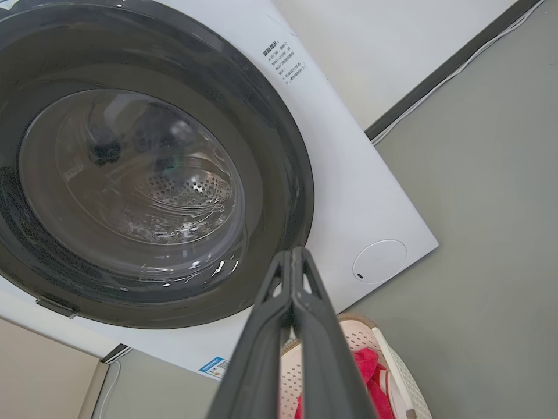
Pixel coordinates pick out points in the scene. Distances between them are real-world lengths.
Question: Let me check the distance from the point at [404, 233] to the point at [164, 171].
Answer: about 0.363 meters

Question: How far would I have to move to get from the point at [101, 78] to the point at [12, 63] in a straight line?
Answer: about 0.077 meters

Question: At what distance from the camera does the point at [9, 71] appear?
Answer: about 0.273 meters

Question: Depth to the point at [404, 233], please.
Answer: about 0.426 meters

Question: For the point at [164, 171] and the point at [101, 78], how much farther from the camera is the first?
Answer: about 0.109 meters

